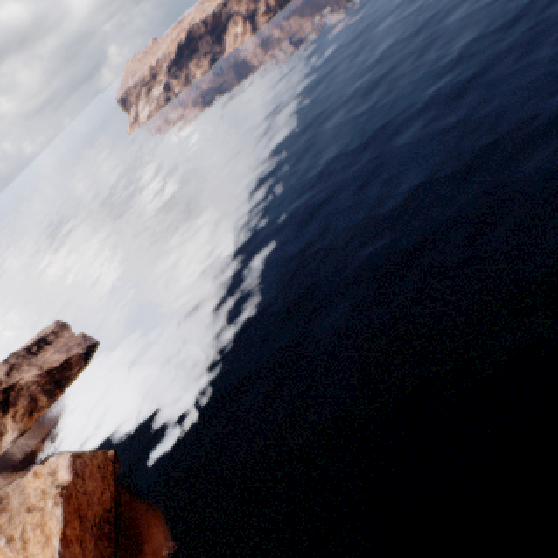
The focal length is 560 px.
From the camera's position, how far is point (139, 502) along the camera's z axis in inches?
1807

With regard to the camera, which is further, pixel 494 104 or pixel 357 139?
pixel 357 139

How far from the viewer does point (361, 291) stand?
171ft

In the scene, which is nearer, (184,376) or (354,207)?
(184,376)

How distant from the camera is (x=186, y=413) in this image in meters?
52.6

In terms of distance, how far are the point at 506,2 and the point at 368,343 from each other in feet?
181

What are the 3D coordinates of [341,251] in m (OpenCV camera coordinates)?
(5.69, -2.19, 59.43)

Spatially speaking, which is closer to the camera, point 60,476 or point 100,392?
point 60,476

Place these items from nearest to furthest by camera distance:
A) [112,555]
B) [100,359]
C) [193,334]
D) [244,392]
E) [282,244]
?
[112,555] → [244,392] → [193,334] → [282,244] → [100,359]

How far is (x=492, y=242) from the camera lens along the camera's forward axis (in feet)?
157

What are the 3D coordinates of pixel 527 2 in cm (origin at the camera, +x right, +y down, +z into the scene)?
(2685, -3002, 7824)

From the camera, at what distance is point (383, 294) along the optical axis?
164 feet

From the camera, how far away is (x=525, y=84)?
6360 cm

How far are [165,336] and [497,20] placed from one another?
54187mm

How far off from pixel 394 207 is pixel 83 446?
136ft

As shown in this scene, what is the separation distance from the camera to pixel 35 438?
67.7m

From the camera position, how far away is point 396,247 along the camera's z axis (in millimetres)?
54423

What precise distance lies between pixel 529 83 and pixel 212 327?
38085 millimetres

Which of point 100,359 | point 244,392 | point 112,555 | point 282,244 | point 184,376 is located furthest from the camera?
point 100,359

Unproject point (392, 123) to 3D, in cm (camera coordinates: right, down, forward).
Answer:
(1246, -1743, 7544)

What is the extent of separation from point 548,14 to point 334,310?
42.4 m

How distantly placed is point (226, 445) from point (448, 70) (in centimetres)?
5405

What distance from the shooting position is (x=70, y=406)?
68.6 m
